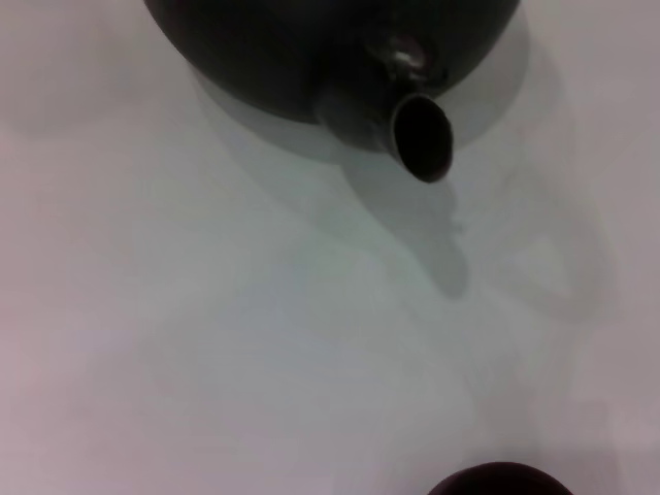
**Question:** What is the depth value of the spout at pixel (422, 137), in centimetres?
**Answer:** About 13.7 centimetres.

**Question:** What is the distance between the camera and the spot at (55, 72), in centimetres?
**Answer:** About 21.1 centimetres.

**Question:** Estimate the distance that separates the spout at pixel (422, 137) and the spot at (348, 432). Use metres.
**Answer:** About 0.093 metres.

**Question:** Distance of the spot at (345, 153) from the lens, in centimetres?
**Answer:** About 21.6 centimetres.

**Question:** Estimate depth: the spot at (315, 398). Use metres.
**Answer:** About 0.186 metres.

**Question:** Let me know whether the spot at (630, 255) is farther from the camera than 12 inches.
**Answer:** No.

